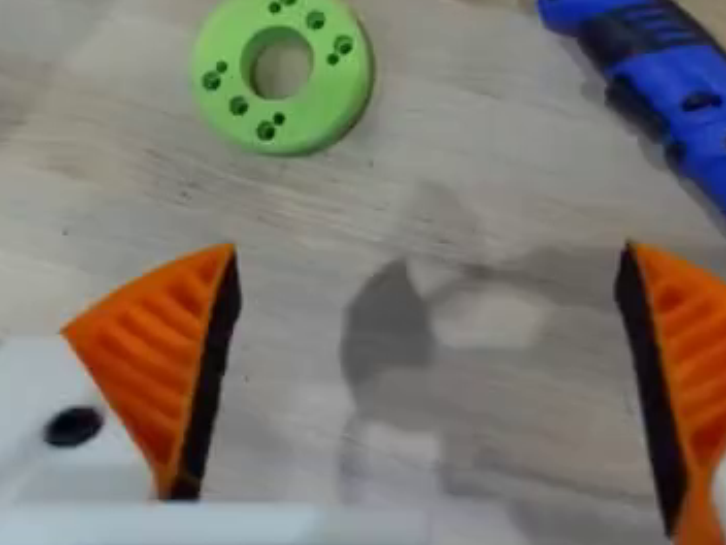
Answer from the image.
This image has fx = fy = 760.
Estimate how far from the lens pixel (275,449) is.

~39.3 cm

How far from pixel (339,54) is pixel (531,126)?

~10.3 cm

depth of pixel (38,172)

~41.4 cm

Estimate how far pixel (485,104) lies from pixel (38,172) in the physical scene.

~24.1 cm

What depth does the camera see pixel (339,54) at?

~37.1 cm

Checking: how far is pixel (275,449) from pixel (537,42)?

~24.7 cm

how far away is pixel (485,104) from the camera in this shot

~37.9 cm

